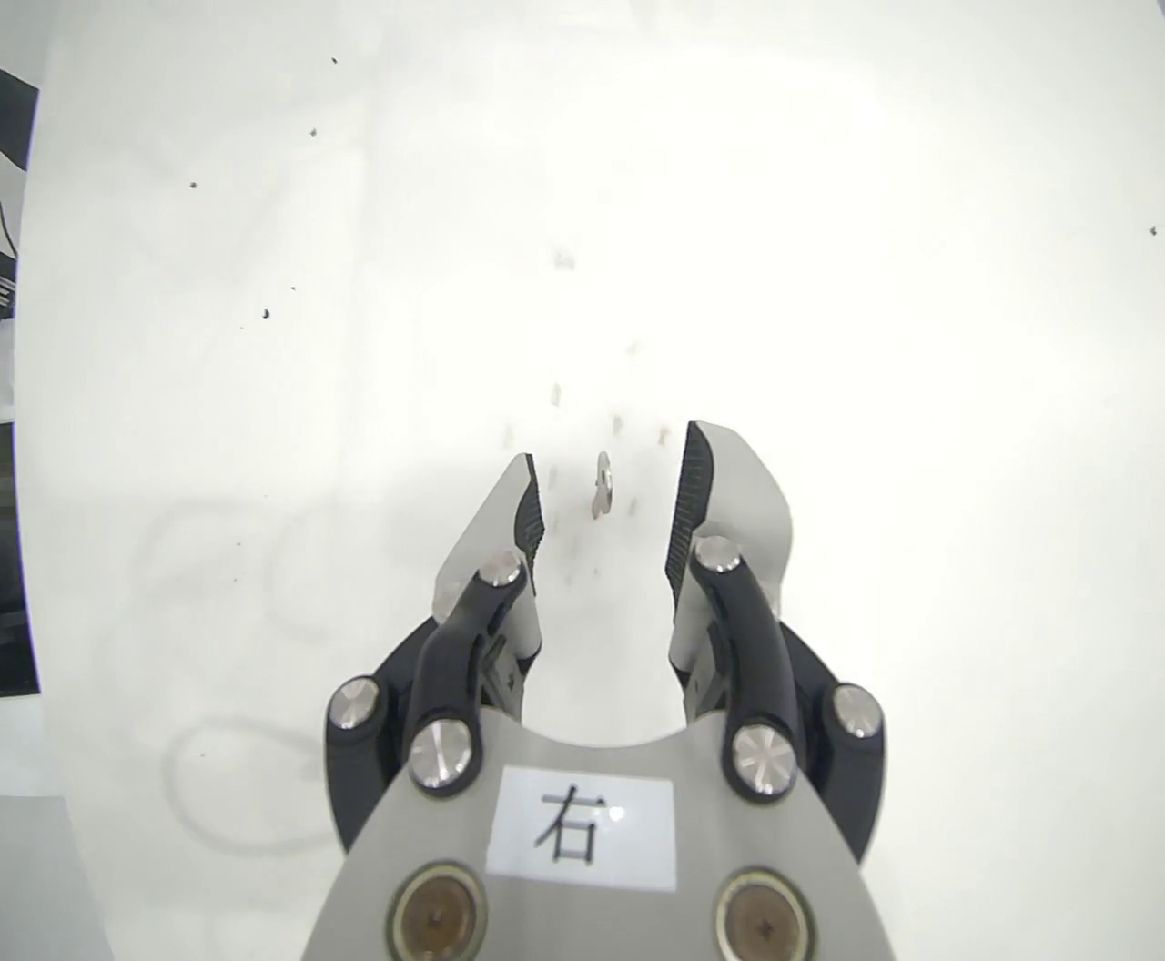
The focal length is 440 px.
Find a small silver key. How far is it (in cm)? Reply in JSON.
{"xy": [603, 482], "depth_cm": 15.4}
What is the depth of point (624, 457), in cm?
15.5
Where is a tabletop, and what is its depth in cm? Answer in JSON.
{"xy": [271, 314], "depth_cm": 16.0}
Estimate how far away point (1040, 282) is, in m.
0.16
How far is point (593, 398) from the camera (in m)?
0.16
